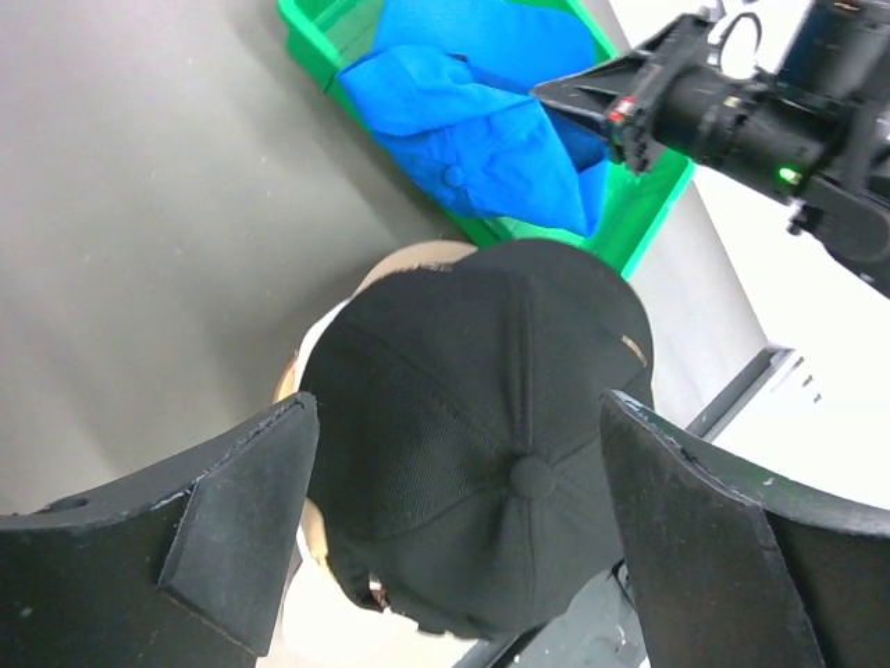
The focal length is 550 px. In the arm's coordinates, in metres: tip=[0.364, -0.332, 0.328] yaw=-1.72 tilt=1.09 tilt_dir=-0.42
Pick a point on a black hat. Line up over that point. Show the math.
Black hat: pixel (459, 379)
Going straight down, the gripper lands at: (377, 409)
Offset right in the picture ~ 0.025 m
Offset up in the picture ~ 0.011 m
Picture right, in the arm's axes = (cos(yaw), sin(yaw)) = (cos(-1.72), sin(-1.72)) = (-0.149, -0.989)
Picture up, in the arm's axes = (-sin(yaw), cos(yaw)) = (0.989, -0.149)
Move = offset right * picture right + offset up * picture up = 0.025 * (-0.149, -0.989) + 0.011 * (0.989, -0.149) = (0.007, -0.026) m
Goal = tip + move = (0.364, -0.332) + (0.007, -0.026) = (0.371, -0.358) m
Distance to move = sqrt(0.007**2 + (-0.026)**2) = 0.027 m
Already lined up (within 0.02 m)? 0.027 >= 0.02, so no
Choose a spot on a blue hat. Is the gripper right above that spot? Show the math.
Blue hat: pixel (442, 82)
Going straight down, the gripper lands at: (377, 409)
Offset right in the picture ~ 0.072 m
Offset up in the picture ~ 0.219 m
Picture right, in the arm's axes = (cos(yaw), sin(yaw)) = (cos(-1.72), sin(-1.72)) = (-0.149, -0.989)
Picture up, in the arm's axes = (-sin(yaw), cos(yaw)) = (0.989, -0.149)
Move = offset right * picture right + offset up * picture up = 0.072 * (-0.149, -0.989) + 0.219 * (0.989, -0.149) = (0.206, -0.104) m
Goal = tip + move = (0.364, -0.332) + (0.206, -0.104) = (0.570, -0.436) m
Distance to move = sqrt(0.206**2 + (-0.104)**2) = 0.231 m
Lined up (within 0.02 m)? 0.231 >= 0.02, so no
